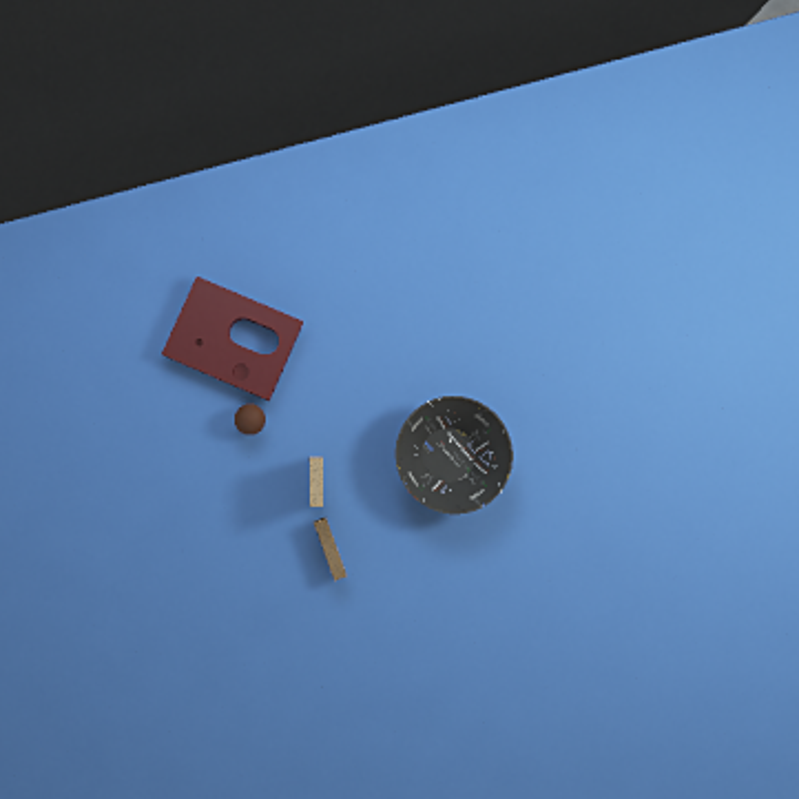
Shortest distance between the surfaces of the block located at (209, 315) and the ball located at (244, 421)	1.2 centimetres
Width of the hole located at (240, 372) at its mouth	2.1 centimetres
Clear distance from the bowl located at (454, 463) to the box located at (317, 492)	8.8 centimetres
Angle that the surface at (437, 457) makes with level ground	1 deg
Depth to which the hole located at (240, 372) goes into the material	0.6 centimetres
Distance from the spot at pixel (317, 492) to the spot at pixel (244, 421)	13.1 centimetres
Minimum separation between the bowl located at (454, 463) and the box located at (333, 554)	10.6 centimetres
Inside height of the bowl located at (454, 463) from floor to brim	4.8 centimetres
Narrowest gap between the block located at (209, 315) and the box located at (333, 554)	16.2 centimetres
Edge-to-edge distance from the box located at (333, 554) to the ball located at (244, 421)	13.1 centimetres
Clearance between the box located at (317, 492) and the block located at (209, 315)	8.8 centimetres
